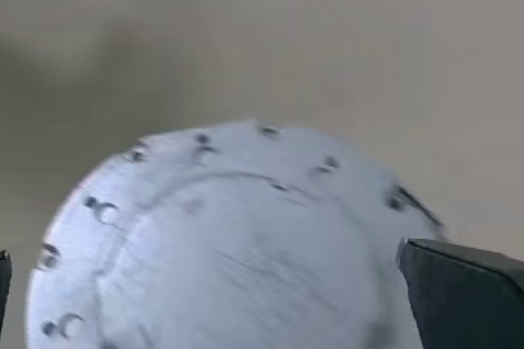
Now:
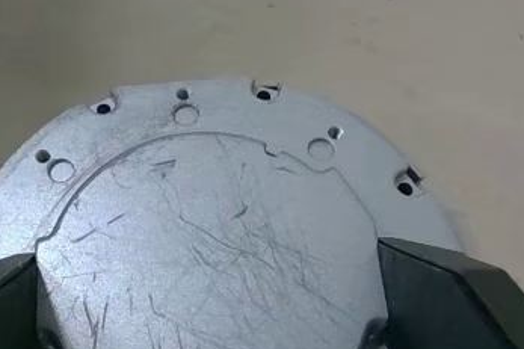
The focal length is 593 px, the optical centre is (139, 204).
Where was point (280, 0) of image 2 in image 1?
[354, 86]
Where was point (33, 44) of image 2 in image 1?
[150, 114]
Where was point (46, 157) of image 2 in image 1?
moved
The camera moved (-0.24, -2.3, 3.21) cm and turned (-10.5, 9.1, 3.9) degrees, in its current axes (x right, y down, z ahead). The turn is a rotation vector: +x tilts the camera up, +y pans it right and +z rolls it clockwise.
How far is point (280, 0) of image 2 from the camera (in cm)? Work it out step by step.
Match in image 1: (354, 86)
Lens distortion: small
Corrected for the turn = (354, 86) rotated by (10.5, -9.1, -3.9) degrees = (249, -36)
Shift in y = -36 − 0 = -36 px
Pixels from centre = -36 − 204 = -240 px
Depth = (focal length × move down − pixels from centre × move ahead) / shift = (593 × (-2.3) − (-240) × 3.21) / (-36) = (-1363.9 − (-770.4)) / (-36) = -593.5 / (-36) = 16.5 cm
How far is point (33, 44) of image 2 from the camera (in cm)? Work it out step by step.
Match in image 1: (150, 114)
Lens distortion: small
Corrected for the turn = (150, 114) rotated by (10.5, -9.1, -3.9) degrees = (43, -1)
Shift in y = -1 − 44 = -45 px
Pixels from centre = -1 − 204 = -205 px
Depth = (focal length × move down − pixels from centre × move ahead) / shift = (593 × (-2.3) − (-205) × 3.21) / (-45) = (-1363.9 − (-658.05)) / (-45) = -705.85 / (-45) = 15.7 cm
